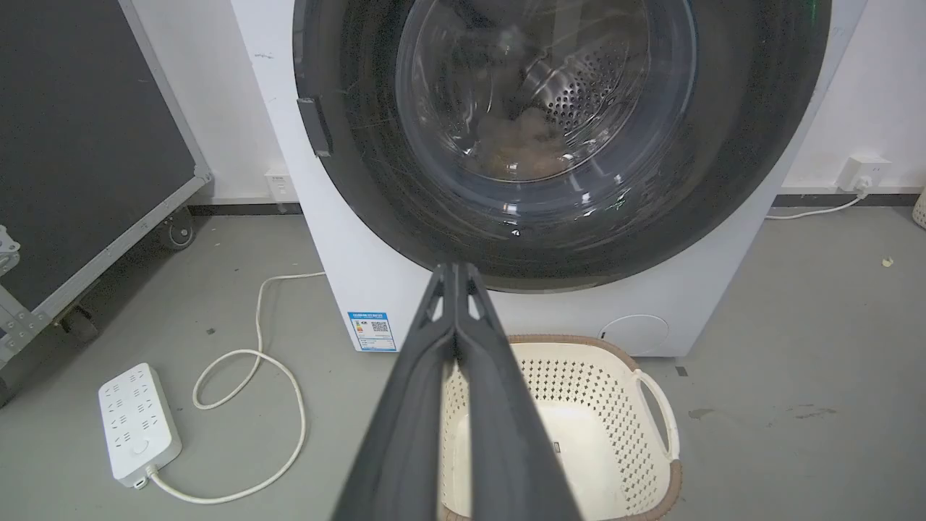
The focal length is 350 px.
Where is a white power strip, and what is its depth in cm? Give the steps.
Position in the image: (142, 440)
Edges: (106, 437), (171, 415)
Size in pixels = sqrt((171 - 106)^2 + (437 - 415)^2) = 69 px
Real size ≈ 11.1 cm
Depth = focal length * real size / size in pixels = 350 * 11.1 / 69 = 56.3 cm
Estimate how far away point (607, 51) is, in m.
0.370
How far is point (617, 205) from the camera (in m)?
0.418
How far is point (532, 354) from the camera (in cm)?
54.9
